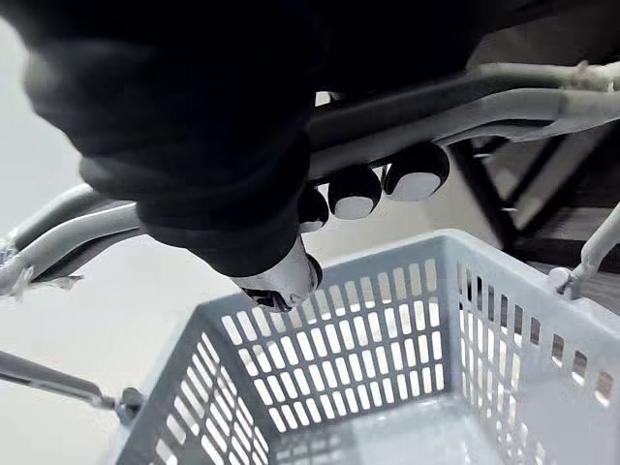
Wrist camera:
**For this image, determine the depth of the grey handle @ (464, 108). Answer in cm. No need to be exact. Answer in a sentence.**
The camera sees the grey handle @ (464, 108) at a depth of 11 cm.

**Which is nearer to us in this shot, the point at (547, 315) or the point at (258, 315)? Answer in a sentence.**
Looking at the point at (547, 315) and the point at (258, 315), the camera sits closer to the point at (547, 315).

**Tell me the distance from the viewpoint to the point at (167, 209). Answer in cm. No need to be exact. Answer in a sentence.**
In this image, the depth of the point at (167, 209) is roughly 8 cm.

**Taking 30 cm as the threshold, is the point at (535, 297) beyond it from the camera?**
no

